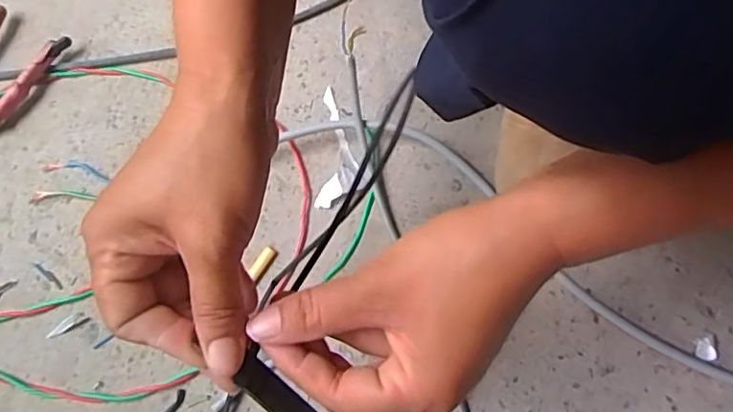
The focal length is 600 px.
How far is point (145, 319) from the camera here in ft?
0.846

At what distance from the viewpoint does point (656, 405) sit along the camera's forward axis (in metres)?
0.415

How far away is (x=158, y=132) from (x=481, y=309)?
0.153 meters

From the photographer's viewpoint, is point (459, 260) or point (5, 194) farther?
point (5, 194)

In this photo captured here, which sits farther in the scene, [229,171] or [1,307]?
[1,307]

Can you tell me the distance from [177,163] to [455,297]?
0.124 meters

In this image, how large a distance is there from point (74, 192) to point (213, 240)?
1.005 feet

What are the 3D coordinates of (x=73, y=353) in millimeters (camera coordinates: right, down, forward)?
(-219, 110, 448)

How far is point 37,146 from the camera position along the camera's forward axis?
0.501m

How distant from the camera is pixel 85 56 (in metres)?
0.528

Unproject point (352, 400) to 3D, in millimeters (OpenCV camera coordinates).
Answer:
(-6, 83, 255)

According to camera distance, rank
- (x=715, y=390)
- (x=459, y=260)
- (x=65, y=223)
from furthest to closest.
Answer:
(x=65, y=223), (x=715, y=390), (x=459, y=260)

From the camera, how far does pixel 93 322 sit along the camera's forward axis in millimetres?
455

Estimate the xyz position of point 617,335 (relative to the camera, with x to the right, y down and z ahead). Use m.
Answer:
(0.179, 0.092, 0.429)

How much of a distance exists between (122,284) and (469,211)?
0.492ft

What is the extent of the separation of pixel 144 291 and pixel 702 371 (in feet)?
1.238

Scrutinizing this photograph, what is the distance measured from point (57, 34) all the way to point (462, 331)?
482 millimetres

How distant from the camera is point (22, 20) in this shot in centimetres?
54.1

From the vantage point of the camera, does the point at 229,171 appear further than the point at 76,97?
No

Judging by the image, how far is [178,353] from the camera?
0.258 meters

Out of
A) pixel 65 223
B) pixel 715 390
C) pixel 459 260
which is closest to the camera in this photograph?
pixel 459 260

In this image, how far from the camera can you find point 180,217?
0.240 meters

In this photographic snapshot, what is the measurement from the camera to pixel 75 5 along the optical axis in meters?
0.545
